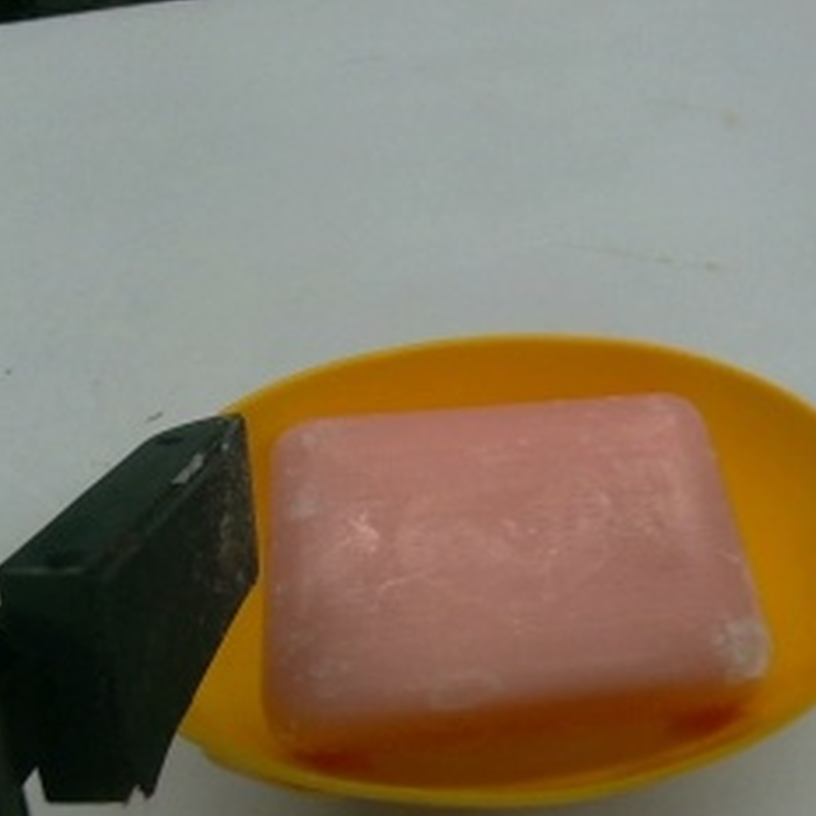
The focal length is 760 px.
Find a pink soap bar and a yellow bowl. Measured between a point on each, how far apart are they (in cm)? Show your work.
Pink soap bar: pixel (513, 600), depth ≈ 11.3 cm
Yellow bowl: pixel (786, 450), depth ≈ 13.5 cm
Gap in the image plane ≈ 5.4 cm
Depth gap = 13.5 - 11.3 = 2.2 cm
Distance = sqrt(gap in the image plane^2 + depth gap^2) = sqrt(5.4^2 + 2.2^2) = 5.8 cm
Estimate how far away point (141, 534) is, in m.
0.070
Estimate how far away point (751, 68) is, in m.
0.271
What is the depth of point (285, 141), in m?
0.247
